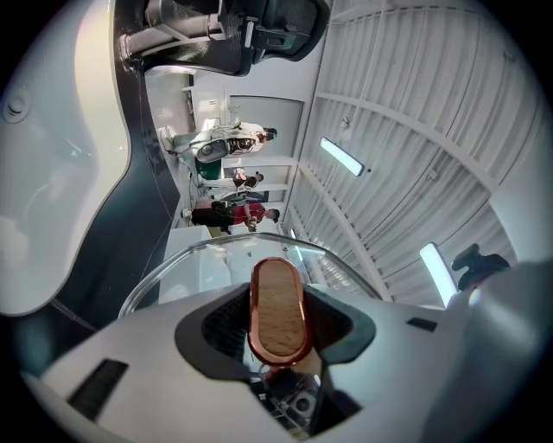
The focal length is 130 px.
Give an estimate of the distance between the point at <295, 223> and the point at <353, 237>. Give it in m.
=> 2.48 meters.
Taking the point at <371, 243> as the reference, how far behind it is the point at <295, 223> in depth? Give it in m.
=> 2.60 meters.
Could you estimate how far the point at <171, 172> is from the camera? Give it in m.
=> 1.49 meters.
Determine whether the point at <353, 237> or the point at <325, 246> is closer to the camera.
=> The point at <353, 237>.
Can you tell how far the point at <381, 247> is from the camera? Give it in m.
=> 1.74 meters.
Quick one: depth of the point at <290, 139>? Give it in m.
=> 3.36 meters.
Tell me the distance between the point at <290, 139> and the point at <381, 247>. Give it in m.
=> 3.41 meters.
